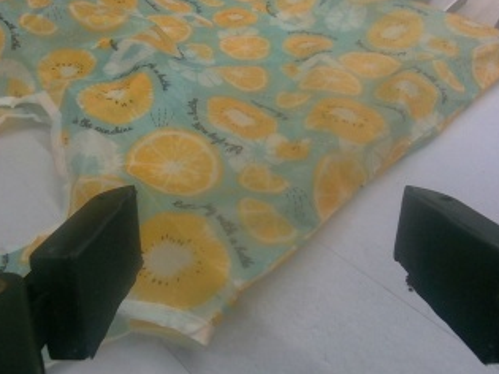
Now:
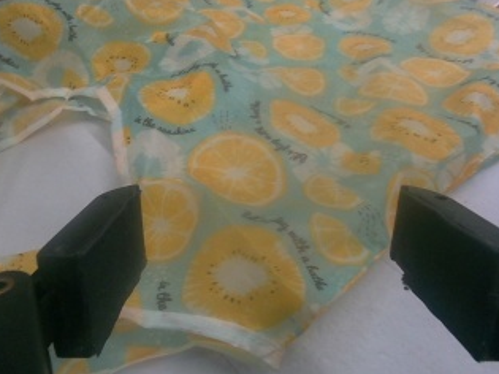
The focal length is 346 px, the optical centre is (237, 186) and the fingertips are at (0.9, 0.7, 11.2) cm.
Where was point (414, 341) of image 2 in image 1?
[346, 314]
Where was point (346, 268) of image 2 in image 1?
[274, 247]
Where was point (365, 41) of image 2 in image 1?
[308, 40]
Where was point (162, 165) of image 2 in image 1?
[99, 163]
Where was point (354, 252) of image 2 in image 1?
[283, 232]
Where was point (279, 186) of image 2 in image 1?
[214, 176]
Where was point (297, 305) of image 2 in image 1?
[221, 282]
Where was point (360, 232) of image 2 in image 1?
[288, 213]
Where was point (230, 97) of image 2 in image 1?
[168, 95]
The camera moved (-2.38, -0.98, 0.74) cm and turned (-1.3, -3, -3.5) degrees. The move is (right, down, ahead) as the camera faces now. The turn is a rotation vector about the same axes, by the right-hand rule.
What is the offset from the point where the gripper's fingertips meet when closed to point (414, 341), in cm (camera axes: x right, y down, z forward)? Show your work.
Same point in image 1: (346, 314)
Lens distortion: small
Corrected for the turn = (346, 314) rotated by (1.3, 3, 3.5) degrees = (357, 314)
Parallax in x = 357 - 414 = -57 px
Pixels from centre = 357 - 237 = 120 px
Depth = (focal length * move right - pixels from centre * move ahead) / parallax = (346 * (-2.38) - 120 * 0.74) / (-57) = (-823.48 - 88.8) / (-57) = -912.28 / (-57) = 16.0 cm
Right of the camera ~ 8.3 cm
Down from the camera ~ 7.3 cm
Offset = (right, down, depth) - fingertips = (8.3, 7.3, 16.0) - (0.9, 0.7, 11.2) = (7.4, 6.6, 4.8) cm
Would the fingertips close on that exact spot? no
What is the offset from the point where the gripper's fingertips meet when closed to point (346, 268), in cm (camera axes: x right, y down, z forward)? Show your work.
Same point in image 1: (274, 247)
Lens distortion: small
Corrected for the turn = (274, 247) rotated by (1.3, 3, 3.5) degrees = (289, 242)
Parallax in x = 289 - 346 = -57 px
Pixels from centre = 289 - 237 = 52 px
Depth = (focal length * move right - pixels from centre * move ahead) / parallax = (346 * (-2.38) - 52 * 0.74) / (-57) = (-823.48 - 38.48) / (-57) = -861.96 / (-57) = 15.1 cm
Right of the camera = (x - centre x) * depth / focal length = (346 - 237) * 15.1 / 346 = 4.8 cm
Down from the camera = (y - centre y) * depth / focal length = (268 - 186) * 15.1 / 346 = 3.6 cm
Offset = (right, down, depth) - fingertips = (4.8, 3.6, 15.1) - (0.9, 0.7, 11.2) = (3.9, 2.9, 3.9) cm
Would the fingertips close on that exact spot? no
